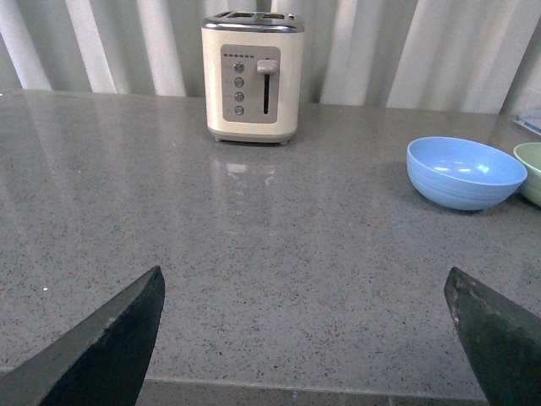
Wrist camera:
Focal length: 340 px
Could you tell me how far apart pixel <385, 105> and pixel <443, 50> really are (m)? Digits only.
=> 0.160
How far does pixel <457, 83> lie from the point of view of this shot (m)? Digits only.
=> 0.757
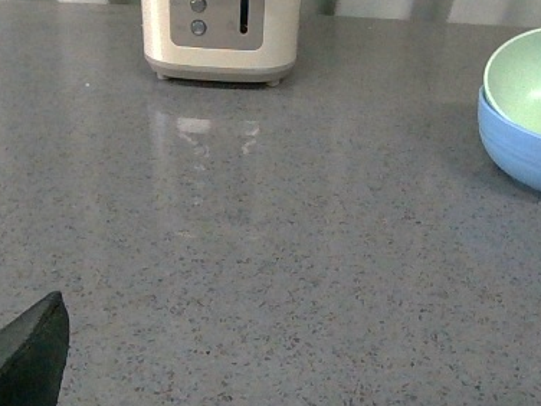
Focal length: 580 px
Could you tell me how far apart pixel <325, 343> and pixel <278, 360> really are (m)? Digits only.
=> 0.027
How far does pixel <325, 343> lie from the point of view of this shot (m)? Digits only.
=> 0.291
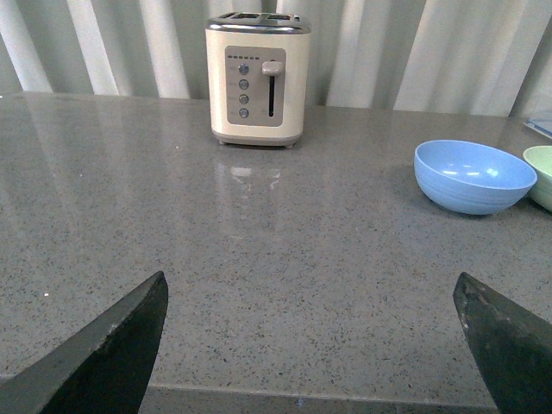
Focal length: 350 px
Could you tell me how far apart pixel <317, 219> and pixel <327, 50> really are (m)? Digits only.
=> 0.504
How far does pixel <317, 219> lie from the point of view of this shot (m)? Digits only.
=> 0.392
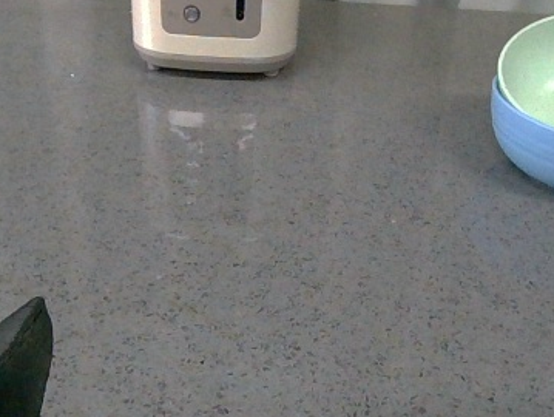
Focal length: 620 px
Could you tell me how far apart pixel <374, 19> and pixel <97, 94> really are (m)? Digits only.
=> 0.374
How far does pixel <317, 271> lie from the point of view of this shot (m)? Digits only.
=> 0.341
